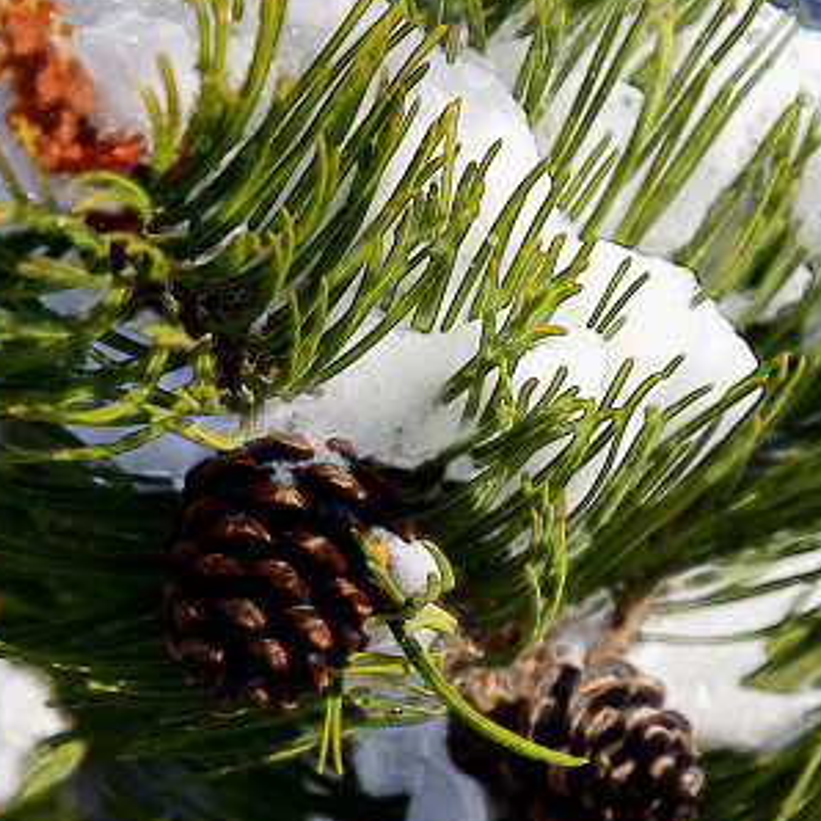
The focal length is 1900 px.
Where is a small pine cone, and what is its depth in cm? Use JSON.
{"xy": [274, 568], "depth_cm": 24.8}
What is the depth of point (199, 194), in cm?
23.6
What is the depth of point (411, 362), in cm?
25.2
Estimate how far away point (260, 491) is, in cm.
25.3
